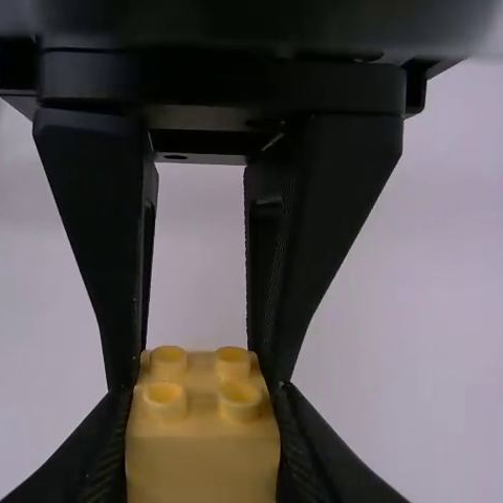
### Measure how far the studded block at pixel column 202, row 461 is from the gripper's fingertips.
1.5 cm from the fingertips.

